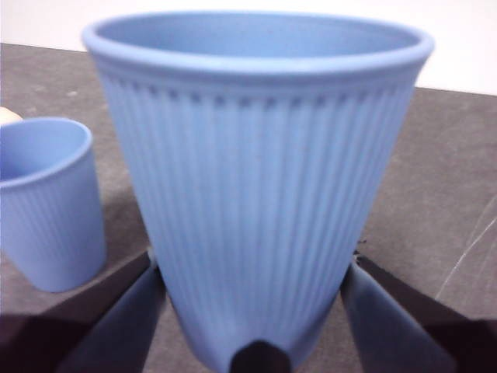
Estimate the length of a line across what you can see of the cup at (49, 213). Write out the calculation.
Real span ≈ 12.4 cm
Endpoints: (38, 118), (58, 291)
Span in pixels = sqrt((58 - 38)^2 + (291 - 118)^2) = 174 px
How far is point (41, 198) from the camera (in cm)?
20.3
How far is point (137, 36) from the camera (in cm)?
8.7
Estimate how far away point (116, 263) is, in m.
0.281
